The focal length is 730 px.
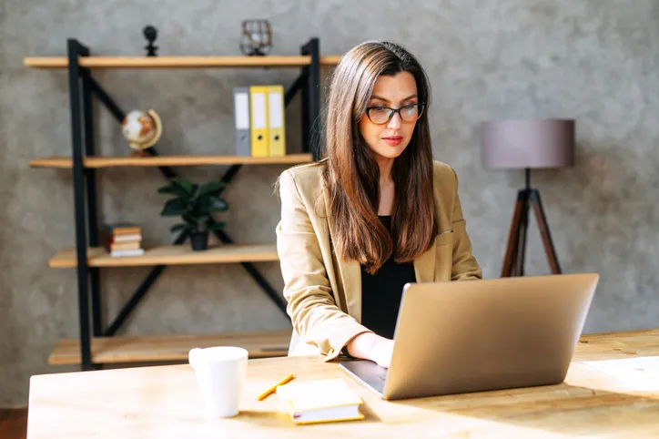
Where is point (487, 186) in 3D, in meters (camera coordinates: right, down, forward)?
(0.82, -0.17, 3.80)

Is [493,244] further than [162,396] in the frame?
Yes

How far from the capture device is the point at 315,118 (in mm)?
3139

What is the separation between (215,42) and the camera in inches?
139

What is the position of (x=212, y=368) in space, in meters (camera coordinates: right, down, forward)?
(-0.18, 0.22, 1.10)

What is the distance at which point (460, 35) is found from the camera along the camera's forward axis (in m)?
3.70

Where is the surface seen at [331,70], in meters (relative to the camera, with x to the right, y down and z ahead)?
(0.01, -0.73, 3.61)

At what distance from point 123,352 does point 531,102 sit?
235 centimetres

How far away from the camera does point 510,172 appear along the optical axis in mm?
3811

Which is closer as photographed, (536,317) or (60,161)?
(536,317)

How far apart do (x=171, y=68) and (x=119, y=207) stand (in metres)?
0.71

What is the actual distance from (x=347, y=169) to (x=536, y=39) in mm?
2376

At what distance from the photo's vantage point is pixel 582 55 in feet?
12.5

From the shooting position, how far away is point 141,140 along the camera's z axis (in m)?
3.31

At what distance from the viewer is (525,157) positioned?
3328 mm

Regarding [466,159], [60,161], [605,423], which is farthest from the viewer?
[466,159]

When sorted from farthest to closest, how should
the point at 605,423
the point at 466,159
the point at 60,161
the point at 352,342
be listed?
the point at 466,159, the point at 60,161, the point at 352,342, the point at 605,423

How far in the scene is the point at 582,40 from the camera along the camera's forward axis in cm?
380

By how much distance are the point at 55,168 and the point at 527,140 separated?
2.23 m

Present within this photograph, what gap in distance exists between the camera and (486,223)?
12.5ft

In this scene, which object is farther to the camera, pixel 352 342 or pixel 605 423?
pixel 352 342

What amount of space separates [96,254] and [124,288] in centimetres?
34

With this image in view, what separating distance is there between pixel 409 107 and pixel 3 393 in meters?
2.79
